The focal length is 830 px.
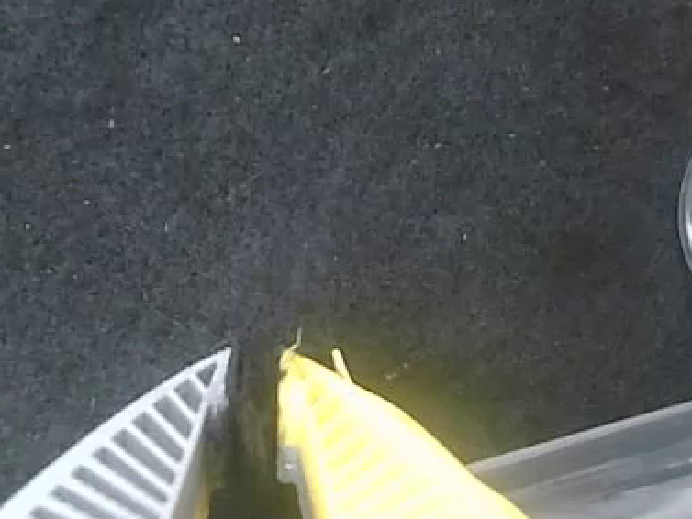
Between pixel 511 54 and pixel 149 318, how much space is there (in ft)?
0.25

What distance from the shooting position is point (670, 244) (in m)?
0.14

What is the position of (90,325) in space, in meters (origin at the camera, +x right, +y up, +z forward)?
(-0.041, -0.011, 0.133)

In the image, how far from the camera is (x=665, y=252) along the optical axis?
0.14 m

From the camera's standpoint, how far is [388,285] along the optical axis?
0.14 metres

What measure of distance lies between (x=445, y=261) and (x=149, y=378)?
5.2 cm

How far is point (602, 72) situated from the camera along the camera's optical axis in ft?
0.47

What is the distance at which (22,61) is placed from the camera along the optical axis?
0.14 metres

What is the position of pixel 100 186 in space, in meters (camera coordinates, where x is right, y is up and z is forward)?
(-0.040, 0.012, 0.135)

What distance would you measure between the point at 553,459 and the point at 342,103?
0.225ft

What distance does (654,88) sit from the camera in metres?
0.14

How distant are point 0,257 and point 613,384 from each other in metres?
0.10

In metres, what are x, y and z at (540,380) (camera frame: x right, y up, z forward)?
(0.032, -0.020, 0.140)

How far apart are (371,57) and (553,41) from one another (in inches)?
1.24

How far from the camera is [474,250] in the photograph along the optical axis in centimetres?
14.0

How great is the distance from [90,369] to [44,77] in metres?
0.05

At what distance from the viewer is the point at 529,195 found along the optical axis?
0.14 m

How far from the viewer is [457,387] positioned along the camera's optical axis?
0.14 meters
